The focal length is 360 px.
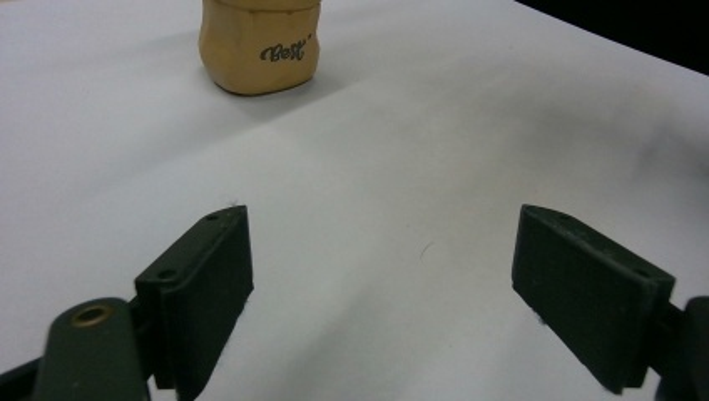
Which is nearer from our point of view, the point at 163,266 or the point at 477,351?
the point at 163,266

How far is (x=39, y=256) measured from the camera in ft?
0.503

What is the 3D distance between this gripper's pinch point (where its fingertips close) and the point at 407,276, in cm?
7.1

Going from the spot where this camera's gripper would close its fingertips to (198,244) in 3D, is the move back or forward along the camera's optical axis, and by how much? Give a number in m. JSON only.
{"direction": "back", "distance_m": 0.038}

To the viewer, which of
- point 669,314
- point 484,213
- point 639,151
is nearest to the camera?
point 669,314

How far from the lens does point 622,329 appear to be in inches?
2.66

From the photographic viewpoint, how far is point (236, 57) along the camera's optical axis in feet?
0.755

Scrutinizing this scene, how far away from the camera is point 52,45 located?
10.27 inches

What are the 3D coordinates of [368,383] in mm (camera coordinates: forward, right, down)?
(141, 6, 71)

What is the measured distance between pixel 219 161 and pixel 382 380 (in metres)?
0.145

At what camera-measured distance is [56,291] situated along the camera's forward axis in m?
0.145

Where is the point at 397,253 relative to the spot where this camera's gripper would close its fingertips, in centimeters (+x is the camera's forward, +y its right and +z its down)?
(7.1, 1.2, 1.9)

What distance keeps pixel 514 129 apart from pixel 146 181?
257 mm

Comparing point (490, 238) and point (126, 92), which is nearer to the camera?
point (490, 238)

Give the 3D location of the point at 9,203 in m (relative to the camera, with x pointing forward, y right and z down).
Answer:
(0.169, -0.161, 0.001)

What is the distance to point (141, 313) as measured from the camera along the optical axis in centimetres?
6.5

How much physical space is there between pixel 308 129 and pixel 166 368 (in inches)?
7.59

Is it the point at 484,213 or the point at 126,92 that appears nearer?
the point at 484,213

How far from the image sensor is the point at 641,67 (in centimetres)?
41.8

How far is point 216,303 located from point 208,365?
1.2 centimetres

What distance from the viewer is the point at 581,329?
0.256 ft

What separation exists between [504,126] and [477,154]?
52 millimetres

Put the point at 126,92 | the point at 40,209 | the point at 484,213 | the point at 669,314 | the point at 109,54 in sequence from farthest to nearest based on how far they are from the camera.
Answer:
1. the point at 109,54
2. the point at 126,92
3. the point at 484,213
4. the point at 40,209
5. the point at 669,314

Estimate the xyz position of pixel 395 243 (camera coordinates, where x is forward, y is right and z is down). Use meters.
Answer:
(0.189, 0.021, 0.022)

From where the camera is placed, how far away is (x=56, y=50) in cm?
25.7

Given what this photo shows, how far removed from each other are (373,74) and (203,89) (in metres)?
0.136

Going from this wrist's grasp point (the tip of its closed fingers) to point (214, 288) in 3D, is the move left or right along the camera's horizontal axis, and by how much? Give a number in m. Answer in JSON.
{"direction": "left", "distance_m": 0.039}
